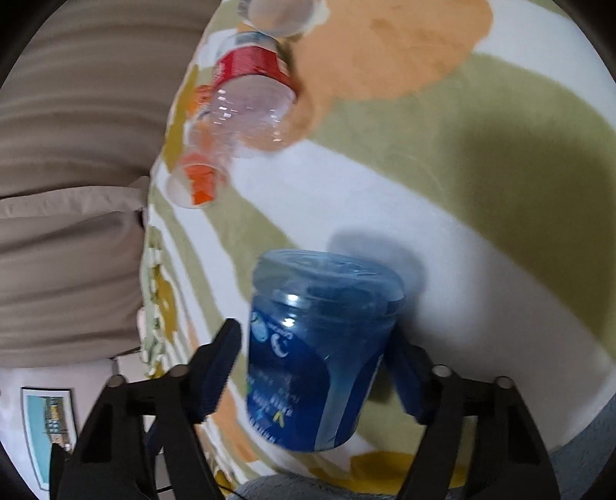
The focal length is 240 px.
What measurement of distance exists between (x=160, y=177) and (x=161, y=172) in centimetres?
1.3

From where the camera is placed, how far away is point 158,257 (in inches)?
19.33

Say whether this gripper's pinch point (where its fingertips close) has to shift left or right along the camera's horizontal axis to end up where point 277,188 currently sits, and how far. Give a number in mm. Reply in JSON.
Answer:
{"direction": "left", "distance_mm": 23}

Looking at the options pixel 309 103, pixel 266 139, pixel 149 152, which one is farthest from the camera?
pixel 149 152

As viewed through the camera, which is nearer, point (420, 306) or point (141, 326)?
point (420, 306)

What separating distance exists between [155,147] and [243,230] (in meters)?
0.755

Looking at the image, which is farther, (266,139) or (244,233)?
(244,233)

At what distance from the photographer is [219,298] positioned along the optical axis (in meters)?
0.256

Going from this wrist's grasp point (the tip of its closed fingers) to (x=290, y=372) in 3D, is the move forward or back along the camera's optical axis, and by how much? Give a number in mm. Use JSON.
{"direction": "back", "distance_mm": 51}

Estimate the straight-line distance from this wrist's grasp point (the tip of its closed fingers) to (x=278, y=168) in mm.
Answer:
111

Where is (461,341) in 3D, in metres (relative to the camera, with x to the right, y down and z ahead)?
(0.064, 0.033, 0.078)

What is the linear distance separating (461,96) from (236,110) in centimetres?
13.1

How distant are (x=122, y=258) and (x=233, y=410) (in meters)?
0.776

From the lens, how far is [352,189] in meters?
0.113

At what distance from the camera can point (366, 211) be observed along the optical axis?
0.108 m

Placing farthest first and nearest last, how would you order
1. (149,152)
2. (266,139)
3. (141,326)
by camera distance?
1. (141,326)
2. (149,152)
3. (266,139)

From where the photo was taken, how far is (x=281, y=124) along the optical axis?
0.470ft

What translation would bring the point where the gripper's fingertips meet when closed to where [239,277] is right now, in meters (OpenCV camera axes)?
(-0.066, -0.023, 0.087)

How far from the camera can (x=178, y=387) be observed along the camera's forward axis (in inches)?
2.37

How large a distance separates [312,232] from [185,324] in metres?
0.385

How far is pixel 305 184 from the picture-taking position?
0.139 m

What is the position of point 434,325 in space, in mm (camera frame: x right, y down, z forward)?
(54, 27, 88)

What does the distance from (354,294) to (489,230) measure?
57mm

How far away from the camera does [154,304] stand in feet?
2.186

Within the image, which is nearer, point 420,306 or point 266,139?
point 420,306

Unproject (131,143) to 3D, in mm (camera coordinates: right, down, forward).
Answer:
(-613, -414, 567)

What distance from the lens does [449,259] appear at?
80 mm
